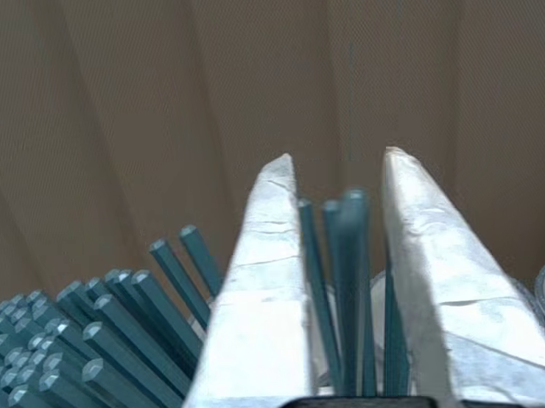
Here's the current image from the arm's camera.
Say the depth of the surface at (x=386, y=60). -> approx. 0.276 m
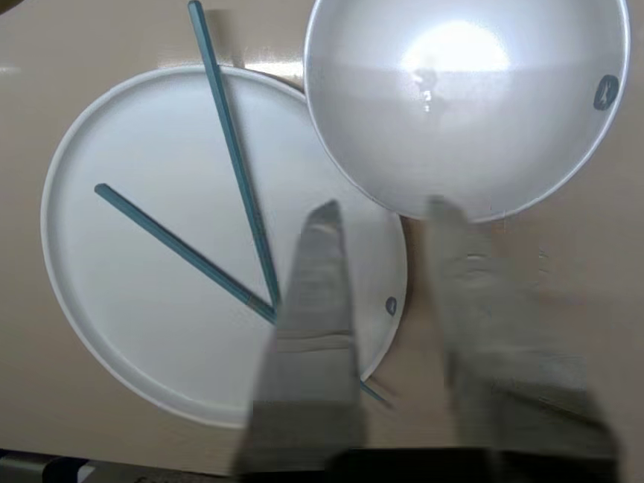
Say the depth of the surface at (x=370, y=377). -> approx. 0.346 m
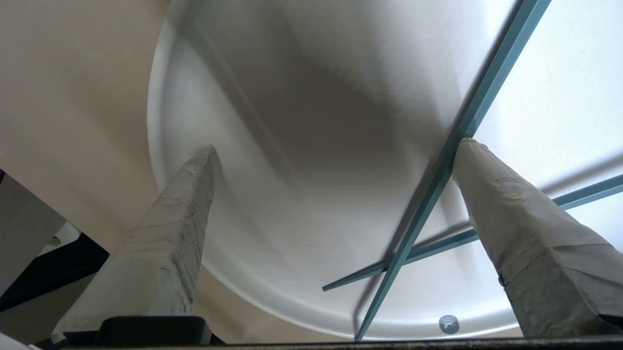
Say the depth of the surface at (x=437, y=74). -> approx. 0.118 m
